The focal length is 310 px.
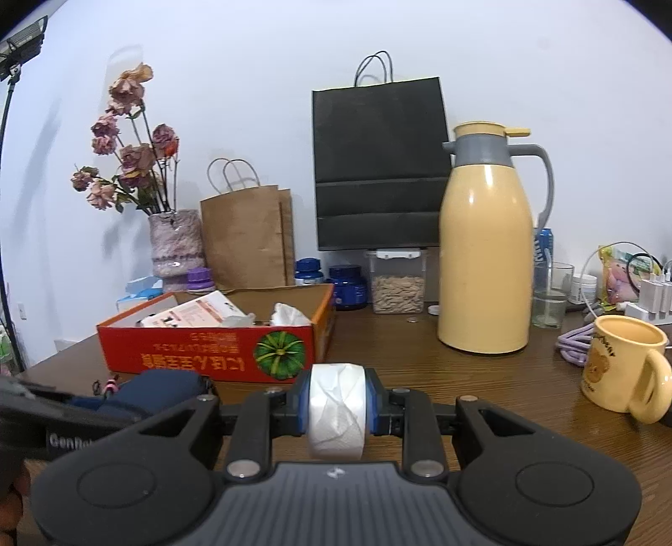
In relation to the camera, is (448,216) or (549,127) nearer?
(448,216)

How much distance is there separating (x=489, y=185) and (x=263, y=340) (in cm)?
33.6

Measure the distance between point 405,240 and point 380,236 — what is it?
0.05m

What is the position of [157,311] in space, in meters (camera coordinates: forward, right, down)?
(0.512, -0.334, 0.015)

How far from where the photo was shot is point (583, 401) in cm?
24.2

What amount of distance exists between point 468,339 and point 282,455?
28.3 cm

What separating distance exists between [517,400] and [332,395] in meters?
0.26

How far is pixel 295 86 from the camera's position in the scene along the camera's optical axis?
0.60 m

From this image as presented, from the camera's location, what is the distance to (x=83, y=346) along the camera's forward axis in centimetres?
48.0

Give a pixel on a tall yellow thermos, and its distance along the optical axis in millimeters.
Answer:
(483, 269), 365 millimeters

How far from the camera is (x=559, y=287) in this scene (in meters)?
0.43

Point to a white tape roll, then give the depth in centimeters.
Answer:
(336, 416), 10.4 centimeters

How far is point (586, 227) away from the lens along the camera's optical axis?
567 mm

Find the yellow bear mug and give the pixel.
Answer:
[621, 366]

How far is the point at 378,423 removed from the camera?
0.316 feet

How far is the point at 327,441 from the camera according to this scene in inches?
4.07

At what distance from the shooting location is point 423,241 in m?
0.54

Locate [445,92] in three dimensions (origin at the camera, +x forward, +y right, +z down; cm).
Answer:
(55.4, 24.3, -47.5)

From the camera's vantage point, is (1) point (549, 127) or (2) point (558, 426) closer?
(2) point (558, 426)

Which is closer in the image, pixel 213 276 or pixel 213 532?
pixel 213 532

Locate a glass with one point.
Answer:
[548, 300]
